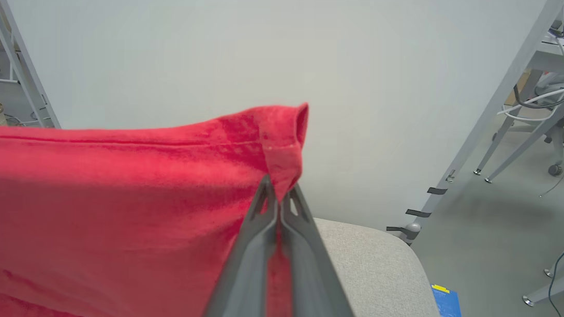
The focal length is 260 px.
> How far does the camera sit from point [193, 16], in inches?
21.0 inches.
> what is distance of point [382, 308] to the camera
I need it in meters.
0.430 meters.
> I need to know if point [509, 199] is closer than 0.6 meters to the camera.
No.
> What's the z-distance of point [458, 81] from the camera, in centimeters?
52.4 centimeters.
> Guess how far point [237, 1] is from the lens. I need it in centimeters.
50.3 centimeters.
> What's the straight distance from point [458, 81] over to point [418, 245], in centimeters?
77.6 centimeters.
